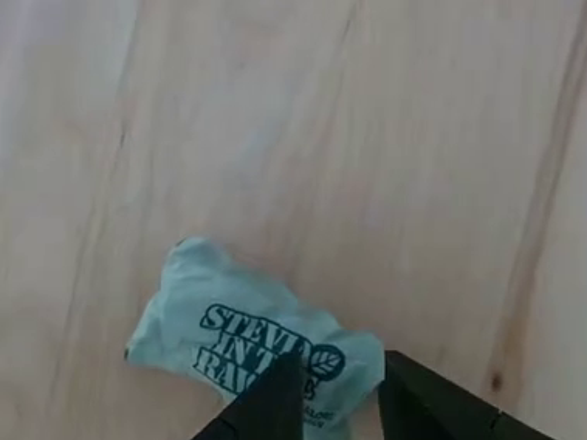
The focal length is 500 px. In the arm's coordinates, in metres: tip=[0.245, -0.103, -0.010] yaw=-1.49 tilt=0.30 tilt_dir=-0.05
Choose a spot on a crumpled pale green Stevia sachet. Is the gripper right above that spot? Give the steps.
Crumpled pale green Stevia sachet: pixel (239, 350)
Spot straight below the gripper: (335, 366)
Offset right in the picture ≈ -0.021 m
Offset up in the picture ≈ 0.004 m
Picture right, in the arm's axes = (cos(yaw), sin(yaw)) = (cos(-1.49), sin(-1.49)) = (0.081, -0.997)
Picture up, in the arm's axes = (-sin(yaw), cos(yaw)) = (0.997, 0.081)
Move = offset right × picture right + offset up × picture up = -0.021 × (0.081, -0.997) + 0.004 × (0.997, 0.081) = (0.002, 0.021) m
Target = tip + move = (0.245, -0.103) + (0.002, 0.021) = (0.247, -0.082) m
Length of the move = √(0.002² + 0.021²) = 0.021 m
Lined up (within 0.02 m)? 0.021 ≥ 0.02, so no
